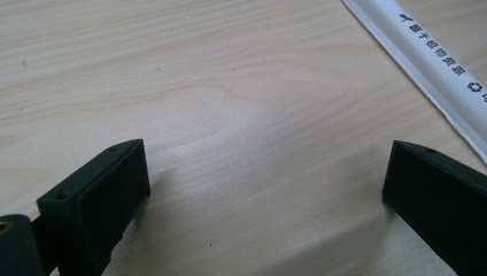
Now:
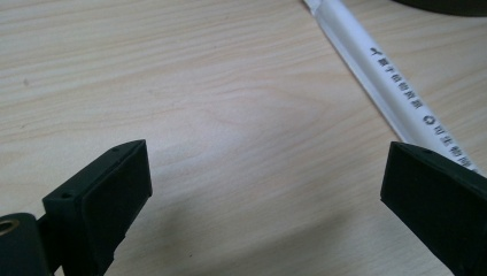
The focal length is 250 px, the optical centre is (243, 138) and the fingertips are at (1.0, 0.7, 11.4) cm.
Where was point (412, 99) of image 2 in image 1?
[452, 66]
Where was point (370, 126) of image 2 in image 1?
[404, 98]
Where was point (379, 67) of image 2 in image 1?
[411, 33]
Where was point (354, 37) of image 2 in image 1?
[379, 4]
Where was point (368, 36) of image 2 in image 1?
[395, 3]
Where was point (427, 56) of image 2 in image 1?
[461, 25]
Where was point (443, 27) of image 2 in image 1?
out of view
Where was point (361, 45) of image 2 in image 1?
[388, 12]
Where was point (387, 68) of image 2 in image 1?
[420, 34]
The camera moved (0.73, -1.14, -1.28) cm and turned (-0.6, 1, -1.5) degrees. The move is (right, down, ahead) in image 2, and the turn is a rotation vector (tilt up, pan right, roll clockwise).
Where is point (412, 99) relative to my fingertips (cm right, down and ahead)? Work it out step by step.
Same point in image 1: (452, 66)
Lens distortion: small
Corrected for the turn = (452, 66) rotated by (0.6, -1, 1.5) degrees = (447, 70)
Disparity in x = 447 − 412 = 35 px
Pixels from centre = 447 − 243 = 204 px
Depth = (focal length × move right − pixels from centre × move ahead) ÷ disparity = (250 × 0.73 − 204 × (-1.28)) ÷ 35 = (182.5 − (-261.12)) ÷ 35 = 443.62 ÷ 35 = 12.7 cm
Right of the camera = (x − centre x) × depth ÷ focal length = (412 − 243) × 12.7 ÷ 250 = 8.6 cm
Down from the camera = (y − centre y) × depth ÷ focal length = (99 − 138) × 12.7 ÷ 250 = -2.0 cm
Offset = (right, down, depth) − fingertips = (8.6, -2.0, 12.7) − (1.0, 0.7, 11.4) = (7.6, -2.7, 1.3) cm
Between the fingers? no
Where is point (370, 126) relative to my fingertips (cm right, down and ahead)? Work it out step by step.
Same point in image 1: (404, 98)
Lens distortion: small
Corrected for the turn = (404, 98) rotated by (0.6, -1, 1.5) degrees = (399, 100)
Disparity in x = 399 − 370 = 29 px
Pixels from centre = 399 − 243 = 156 px
Depth = (focal length × move right − pixels from centre × move ahead) ÷ disparity = (250 × 0.73 − 156 × (-1.28)) ÷ 29 = (182.5 − (-199.68)) ÷ 29 = 382.18 ÷ 29 = 13.2 cm
Right of the camera = (x − centre x) × depth ÷ focal length = (370 − 243) × 13.2 ÷ 250 = 6.7 cm
Down from the camera = (y − centre y) × depth ÷ focal length = (126 − 138) × 13.2 ÷ 250 = -0.6 cm
Offset = (right, down, depth) − fingertips = (6.7, -0.6, 13.2) − (1.0, 0.7, 11.4) = (5.7, -1.3, 1.8) cm
Between the fingers? no
